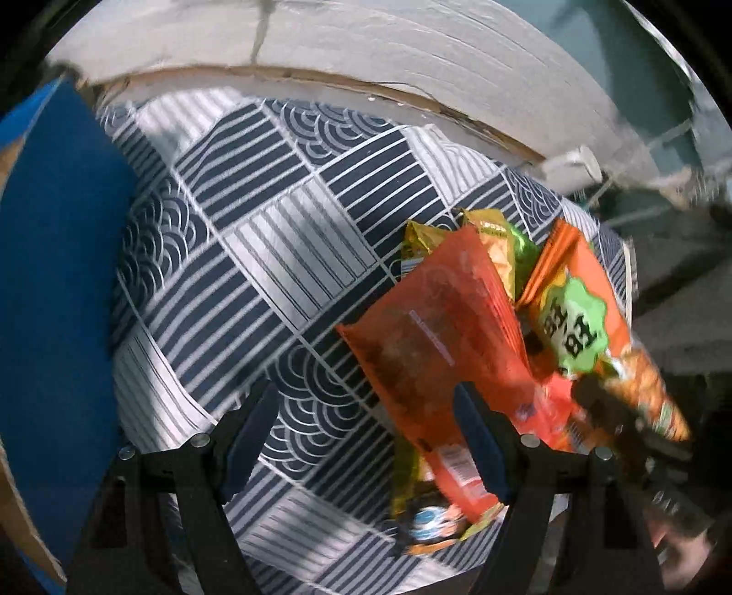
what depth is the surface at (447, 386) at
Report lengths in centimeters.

13.4 cm.

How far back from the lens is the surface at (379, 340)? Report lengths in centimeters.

15.1 cm.

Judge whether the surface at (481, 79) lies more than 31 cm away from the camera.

Yep.

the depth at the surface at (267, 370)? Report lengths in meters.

0.152 m.

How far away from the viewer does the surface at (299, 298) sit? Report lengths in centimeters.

16.2 cm.

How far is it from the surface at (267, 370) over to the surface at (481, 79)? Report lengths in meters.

0.778 m.

